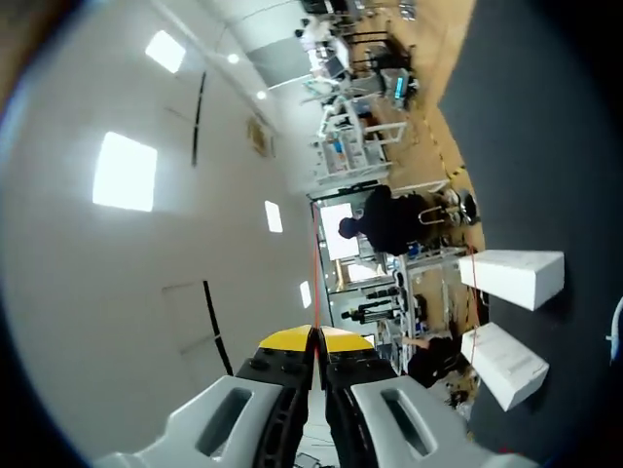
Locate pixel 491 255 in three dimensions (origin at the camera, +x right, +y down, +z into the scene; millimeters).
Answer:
(408, 40, 351)

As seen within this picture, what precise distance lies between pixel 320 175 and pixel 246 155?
1.911 m

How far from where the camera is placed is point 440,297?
2676mm

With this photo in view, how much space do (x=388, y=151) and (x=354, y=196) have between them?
1.990 metres

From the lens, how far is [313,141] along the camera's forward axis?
15.192 feet

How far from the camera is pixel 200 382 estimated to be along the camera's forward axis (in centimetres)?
130.3

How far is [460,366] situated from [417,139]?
2.754 m

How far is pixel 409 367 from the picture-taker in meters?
1.439

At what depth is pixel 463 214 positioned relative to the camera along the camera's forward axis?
1.613m

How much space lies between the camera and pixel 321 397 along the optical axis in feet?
8.935

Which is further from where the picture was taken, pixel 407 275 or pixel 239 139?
pixel 239 139

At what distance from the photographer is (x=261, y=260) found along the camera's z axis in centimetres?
313.7

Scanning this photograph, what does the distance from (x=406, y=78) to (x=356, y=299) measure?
564.2 centimetres

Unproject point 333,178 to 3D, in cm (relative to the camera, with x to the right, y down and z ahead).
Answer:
(40.1, -144.6, 482.6)

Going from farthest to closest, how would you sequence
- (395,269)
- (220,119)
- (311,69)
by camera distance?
(311,69) → (220,119) → (395,269)

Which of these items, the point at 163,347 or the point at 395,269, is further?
the point at 395,269

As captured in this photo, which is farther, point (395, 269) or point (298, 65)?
point (298, 65)

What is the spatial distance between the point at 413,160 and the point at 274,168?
9.772 ft

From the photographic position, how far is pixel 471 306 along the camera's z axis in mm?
1647

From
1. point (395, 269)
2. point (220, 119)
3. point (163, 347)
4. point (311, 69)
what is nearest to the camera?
point (163, 347)

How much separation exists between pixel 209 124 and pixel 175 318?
7.829ft

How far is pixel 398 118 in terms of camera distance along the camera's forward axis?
2669 mm

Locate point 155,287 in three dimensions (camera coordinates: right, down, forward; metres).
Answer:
(-1.274, 0.381, 1.216)
